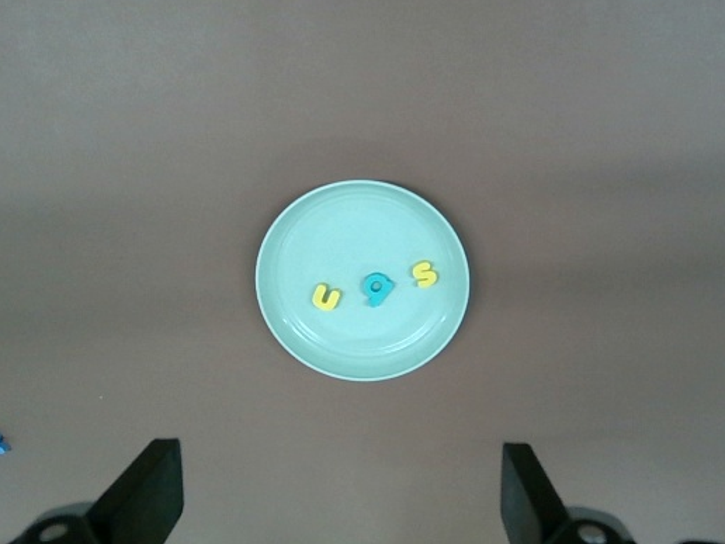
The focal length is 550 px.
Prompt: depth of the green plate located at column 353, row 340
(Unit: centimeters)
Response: about 55.0cm

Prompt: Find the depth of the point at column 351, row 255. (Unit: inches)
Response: about 20.5in

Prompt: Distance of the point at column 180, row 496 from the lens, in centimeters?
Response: about 15.9cm

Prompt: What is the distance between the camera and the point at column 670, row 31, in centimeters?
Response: about 43.9cm

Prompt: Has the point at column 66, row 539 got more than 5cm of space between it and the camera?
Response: yes

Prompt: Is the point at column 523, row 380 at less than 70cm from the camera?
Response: yes

